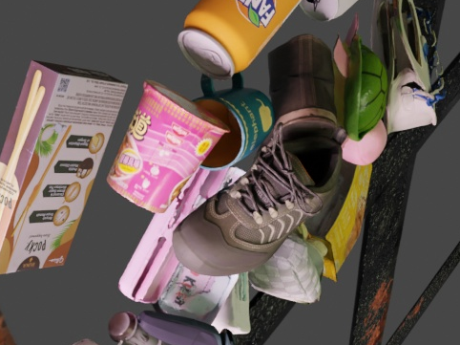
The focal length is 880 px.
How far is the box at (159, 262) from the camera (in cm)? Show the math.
Edge pixels: (219, 169), (219, 329)
Real size across the view ≈ 19.4 cm
Size in pixels = 329 - 169 = 160 px
Distance from the camera = focal length * real size / size in pixels = 880 * 19.4 / 160 = 106.7 cm
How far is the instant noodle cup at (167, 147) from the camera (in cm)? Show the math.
Edge pixels: (190, 101), (124, 197)
Real size across the view ≈ 11.8 cm
Size in pixels = sqrt((190 - 124)^2 + (197 - 101)^2) = 116 px
Distance from the camera = focal length * real size / size in pixels = 880 * 11.8 / 116 = 89.5 cm
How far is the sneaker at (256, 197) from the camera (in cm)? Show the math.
Edge pixels: (335, 127), (195, 272)
Real size across the view ≈ 22.2 cm
Size in pixels = sqrt((335 - 195)^2 + (272 - 127)^2) = 202 px
Distance from the camera = focal length * real size / size in pixels = 880 * 22.2 / 202 = 96.7 cm
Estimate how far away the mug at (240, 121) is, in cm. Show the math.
Edge pixels: (234, 74), (233, 166)
Real size across the view ≈ 10.2 cm
Size in pixels = sqrt((234 - 233)^2 + (166 - 74)^2) = 92 px
Distance from the camera = focal length * real size / size in pixels = 880 * 10.2 / 92 = 97.6 cm
